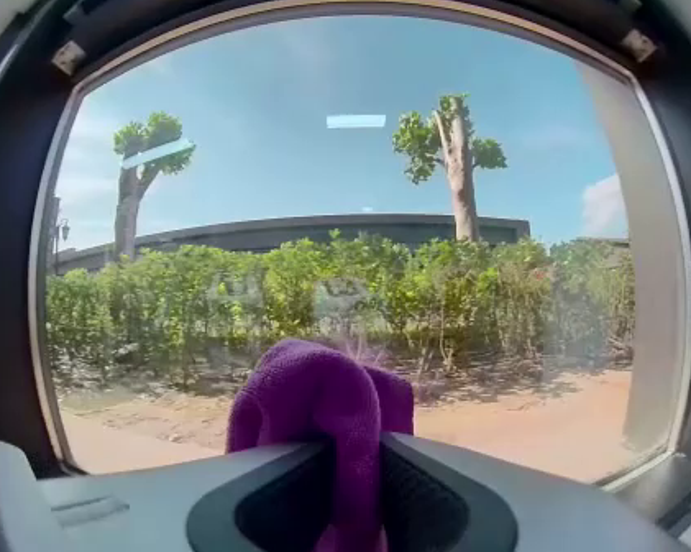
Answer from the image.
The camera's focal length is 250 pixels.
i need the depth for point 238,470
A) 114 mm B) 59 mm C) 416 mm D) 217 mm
B)
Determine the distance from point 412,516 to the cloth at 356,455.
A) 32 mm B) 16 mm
A)
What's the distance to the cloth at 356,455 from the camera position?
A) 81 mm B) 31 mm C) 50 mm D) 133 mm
A)
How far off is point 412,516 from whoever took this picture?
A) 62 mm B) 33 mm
A)
